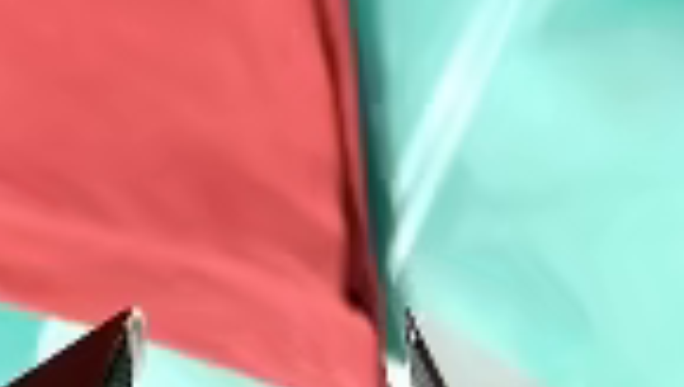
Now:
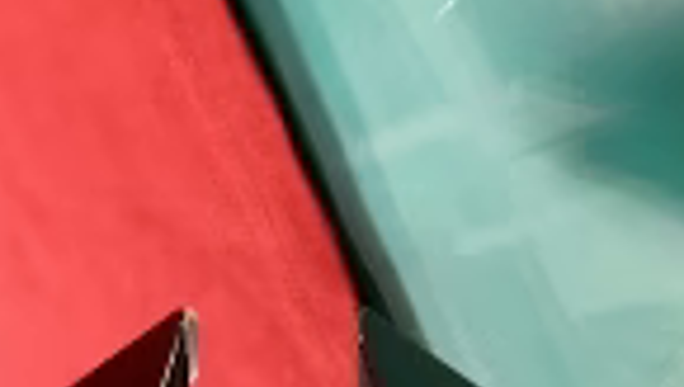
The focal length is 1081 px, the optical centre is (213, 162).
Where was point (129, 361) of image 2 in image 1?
on the gripper
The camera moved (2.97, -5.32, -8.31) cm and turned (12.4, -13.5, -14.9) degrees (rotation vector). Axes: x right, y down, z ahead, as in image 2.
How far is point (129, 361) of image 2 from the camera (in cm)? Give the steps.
In image 1: it moves with the camera, so can't triangulate
Estimated depth ~ 14.6 cm
